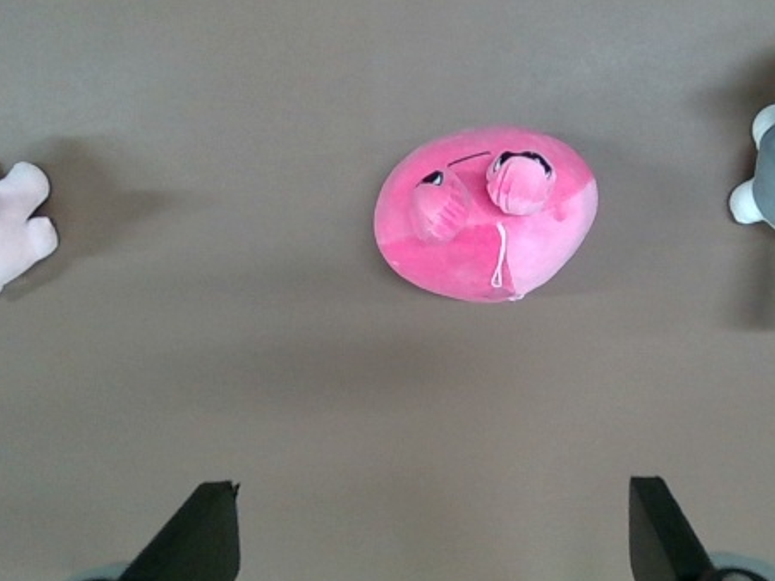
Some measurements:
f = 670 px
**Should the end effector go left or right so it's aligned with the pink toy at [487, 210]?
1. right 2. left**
1. right

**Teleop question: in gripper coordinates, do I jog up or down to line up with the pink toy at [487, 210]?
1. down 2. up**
2. up

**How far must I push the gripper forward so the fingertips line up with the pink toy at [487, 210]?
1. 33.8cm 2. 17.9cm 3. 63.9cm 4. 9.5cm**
1. 33.8cm

